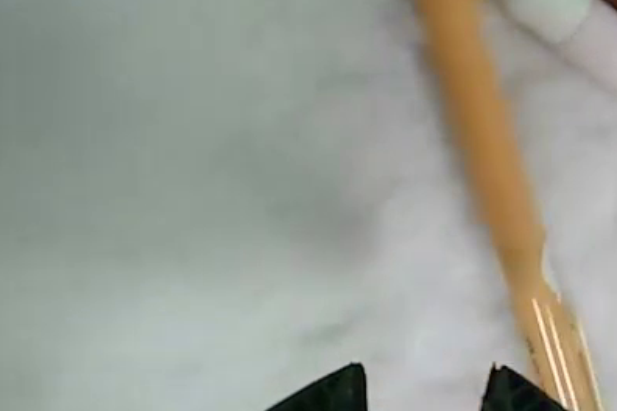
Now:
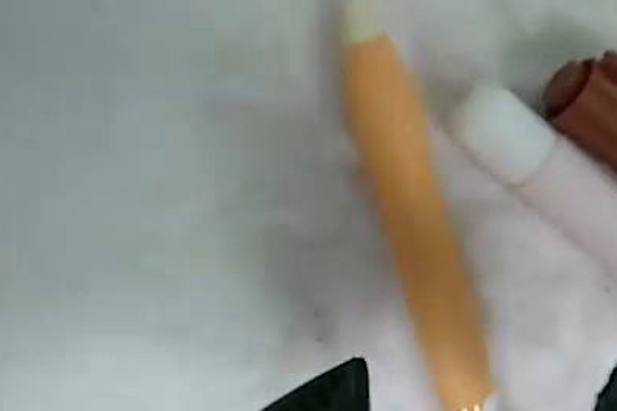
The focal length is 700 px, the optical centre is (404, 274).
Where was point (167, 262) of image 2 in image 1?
[259, 150]
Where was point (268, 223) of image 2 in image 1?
[345, 106]
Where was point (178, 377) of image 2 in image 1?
[276, 259]
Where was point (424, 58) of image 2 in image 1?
out of view
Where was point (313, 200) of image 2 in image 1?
[383, 80]
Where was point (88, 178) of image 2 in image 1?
[186, 78]
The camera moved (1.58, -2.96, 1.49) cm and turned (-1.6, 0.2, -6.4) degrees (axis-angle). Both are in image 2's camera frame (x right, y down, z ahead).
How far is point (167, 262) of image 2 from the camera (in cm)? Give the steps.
Same point in image 1: (259, 150)
Lens distortion: small
With the camera's turn undone = (259, 150) rotated by (1.6, -0.2, 6.4) degrees = (272, 114)
Disparity in y = 114 - 262 = -148 px
Pixels from centre = 114 - 274 = -160 px
Depth = (focal length * move down - pixels from centre * move ahead) / disparity = (700 * (-2.96) - (-160) * 1.49) / (-148) = (-2072 - (-238.4)) / (-148) = -1833.6 / (-148) = 12.4 cm
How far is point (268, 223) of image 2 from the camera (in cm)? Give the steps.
Same point in image 1: (345, 106)
Lens distortion: small
With the camera's turn undone = (345, 106) rotated by (1.6, -0.2, 6.4) degrees = (362, 79)
Disparity in y = 79 - 223 = -144 px
Pixels from centre = 79 - 274 = -195 px
Depth = (focal length * move down - pixels from centre * move ahead) / disparity = (700 * (-2.96) - (-195) * 1.49) / (-144) = (-2072 - (-290.55)) / (-144) = -1781.45 / (-144) = 12.4 cm
